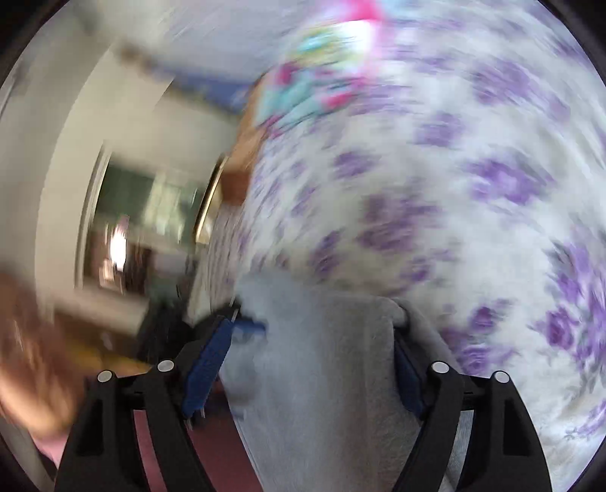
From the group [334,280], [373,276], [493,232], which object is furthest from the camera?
[334,280]

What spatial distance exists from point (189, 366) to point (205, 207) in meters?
1.49

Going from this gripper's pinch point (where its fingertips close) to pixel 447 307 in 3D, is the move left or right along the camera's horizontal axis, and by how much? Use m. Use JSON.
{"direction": "right", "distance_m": 0.088}

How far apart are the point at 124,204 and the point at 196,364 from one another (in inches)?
83.29

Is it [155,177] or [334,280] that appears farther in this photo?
[155,177]

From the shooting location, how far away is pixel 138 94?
1.08 m

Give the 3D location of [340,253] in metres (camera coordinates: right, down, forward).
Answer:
(0.037, -0.006, 0.237)

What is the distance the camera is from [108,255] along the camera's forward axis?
1.59m

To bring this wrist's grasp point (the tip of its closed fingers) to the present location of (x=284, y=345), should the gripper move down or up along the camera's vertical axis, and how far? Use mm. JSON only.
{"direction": "down", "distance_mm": 48}

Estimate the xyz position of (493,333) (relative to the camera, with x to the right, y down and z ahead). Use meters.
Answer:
(0.101, 0.040, 0.089)

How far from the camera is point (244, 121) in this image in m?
0.74

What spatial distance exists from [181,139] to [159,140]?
17.3 centimetres

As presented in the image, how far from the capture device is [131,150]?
125.2cm

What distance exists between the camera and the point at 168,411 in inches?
1.95

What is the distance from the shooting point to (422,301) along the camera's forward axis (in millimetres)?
142

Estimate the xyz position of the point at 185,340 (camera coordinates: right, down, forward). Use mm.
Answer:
(-154, 106, 261)

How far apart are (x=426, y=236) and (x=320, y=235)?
135mm

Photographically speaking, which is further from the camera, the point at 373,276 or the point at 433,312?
the point at 373,276

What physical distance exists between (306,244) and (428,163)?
17.4cm

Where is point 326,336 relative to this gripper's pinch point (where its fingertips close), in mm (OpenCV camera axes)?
(16, 22, 39)

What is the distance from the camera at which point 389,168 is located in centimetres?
20.4

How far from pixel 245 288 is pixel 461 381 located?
0.26 m

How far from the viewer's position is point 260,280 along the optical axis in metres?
0.26

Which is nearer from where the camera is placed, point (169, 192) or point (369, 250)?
point (369, 250)

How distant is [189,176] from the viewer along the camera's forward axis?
153.8cm

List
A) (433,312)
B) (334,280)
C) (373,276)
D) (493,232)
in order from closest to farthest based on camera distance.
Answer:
(493,232) → (433,312) → (373,276) → (334,280)

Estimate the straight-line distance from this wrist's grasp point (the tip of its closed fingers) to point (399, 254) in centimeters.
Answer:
9.4
